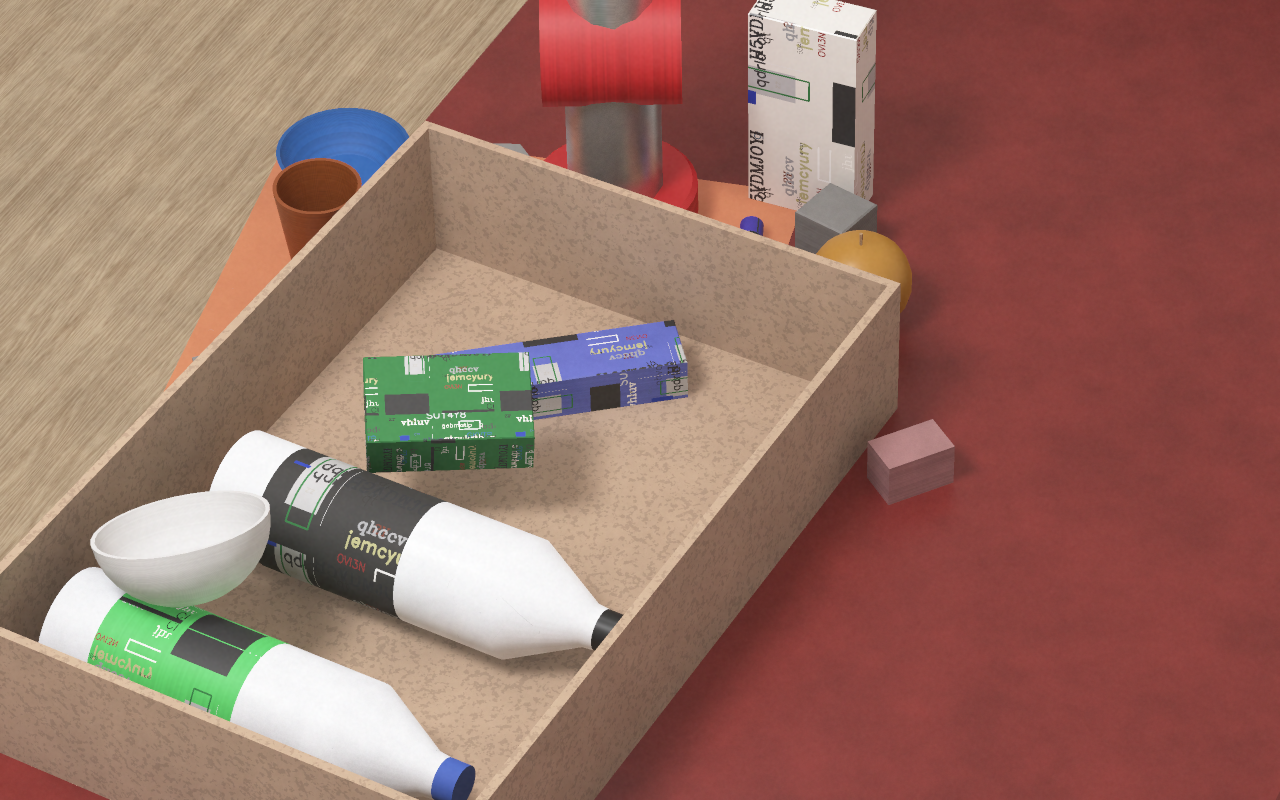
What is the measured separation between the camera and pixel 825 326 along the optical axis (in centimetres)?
315.9

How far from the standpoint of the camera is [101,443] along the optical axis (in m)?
4.26

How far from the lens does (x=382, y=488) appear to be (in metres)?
3.00

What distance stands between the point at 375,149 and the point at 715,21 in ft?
1.05

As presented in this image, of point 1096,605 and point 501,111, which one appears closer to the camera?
point 1096,605

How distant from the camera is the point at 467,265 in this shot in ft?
10.86

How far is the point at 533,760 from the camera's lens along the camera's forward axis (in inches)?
109.52

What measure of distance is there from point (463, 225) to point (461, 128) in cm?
17.0

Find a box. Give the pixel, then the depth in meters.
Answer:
[448,412], 3.028 meters

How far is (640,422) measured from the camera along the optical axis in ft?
10.41

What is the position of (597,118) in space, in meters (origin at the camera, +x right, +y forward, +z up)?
(-0.032, 3.249, 0.211)

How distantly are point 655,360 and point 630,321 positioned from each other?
9.5 cm

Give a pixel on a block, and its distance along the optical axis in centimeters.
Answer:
[910, 461], 308.9 centimeters

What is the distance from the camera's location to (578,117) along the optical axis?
3.26 metres

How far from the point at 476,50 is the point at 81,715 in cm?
196.1

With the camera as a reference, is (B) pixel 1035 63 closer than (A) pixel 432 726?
No

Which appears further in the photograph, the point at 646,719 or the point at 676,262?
the point at 676,262

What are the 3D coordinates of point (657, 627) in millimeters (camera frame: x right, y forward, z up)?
(12, 2899, -152)

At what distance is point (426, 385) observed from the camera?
9.972 ft
